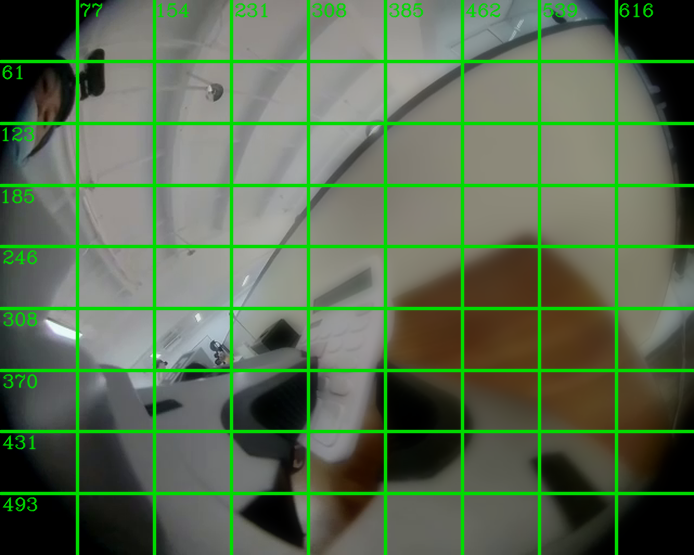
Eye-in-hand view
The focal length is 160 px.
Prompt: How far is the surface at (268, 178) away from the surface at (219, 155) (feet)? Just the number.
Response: 4

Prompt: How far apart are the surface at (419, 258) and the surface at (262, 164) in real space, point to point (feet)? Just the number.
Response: 13

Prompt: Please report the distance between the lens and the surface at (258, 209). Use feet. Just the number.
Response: 14

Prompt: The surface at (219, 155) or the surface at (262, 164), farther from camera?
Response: surface at (262, 164)

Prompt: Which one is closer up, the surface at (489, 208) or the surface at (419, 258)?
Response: surface at (489, 208)

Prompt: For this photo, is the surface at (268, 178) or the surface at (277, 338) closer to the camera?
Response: surface at (277, 338)

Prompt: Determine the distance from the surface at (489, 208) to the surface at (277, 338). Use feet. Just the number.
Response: 2

